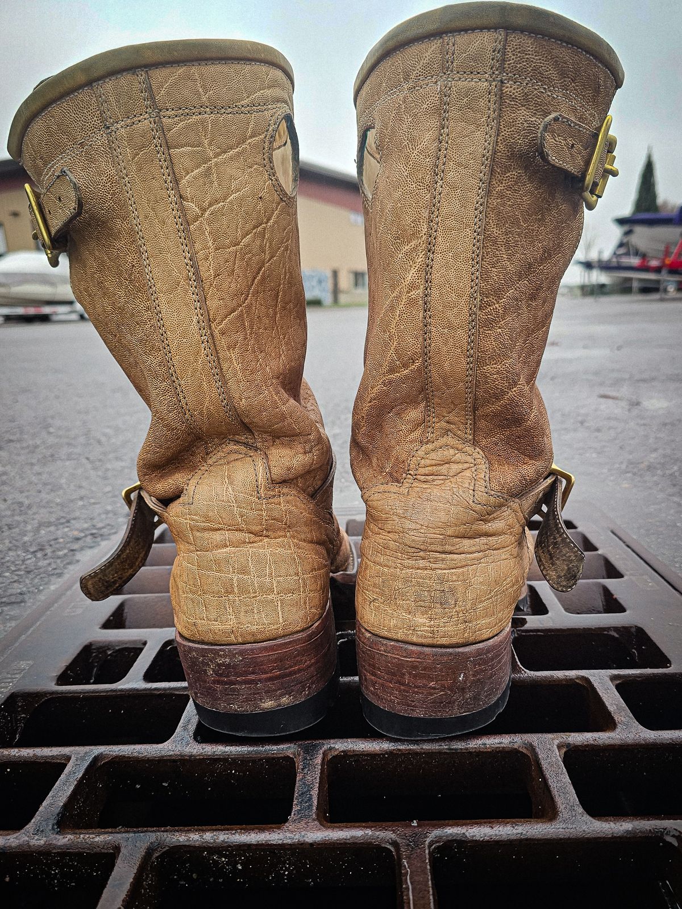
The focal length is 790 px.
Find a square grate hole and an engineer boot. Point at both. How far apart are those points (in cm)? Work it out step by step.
Square grate hole: at (183, 795), depth ≈ 32.7 cm
Engineer boot: at (206, 351), depth ≈ 32.2 cm
Difference across the image ≈ 18.3 cm
Depth difference = 32.7 − 32.2 = 0.5 cm
Total distance = √(difference across the image² + depth difference²) = √(18.3² + 0.5²) = 18.3 cm
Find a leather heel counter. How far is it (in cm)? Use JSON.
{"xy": [442, 553], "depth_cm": 33.1}
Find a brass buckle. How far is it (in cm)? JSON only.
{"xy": [594, 165], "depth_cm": 30.1}
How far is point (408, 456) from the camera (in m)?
0.348
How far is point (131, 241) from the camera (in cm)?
30.7
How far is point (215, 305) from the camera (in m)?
0.317
